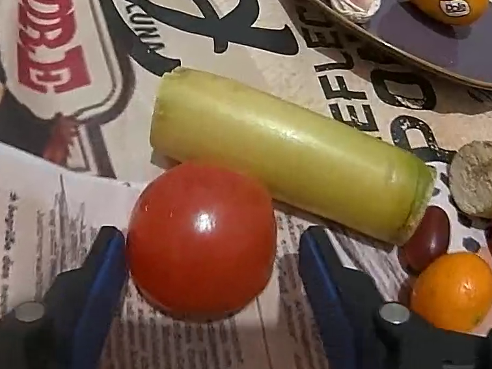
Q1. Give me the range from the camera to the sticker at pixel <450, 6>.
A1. 21.0 centimetres.

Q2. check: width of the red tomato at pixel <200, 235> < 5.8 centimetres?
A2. Yep.

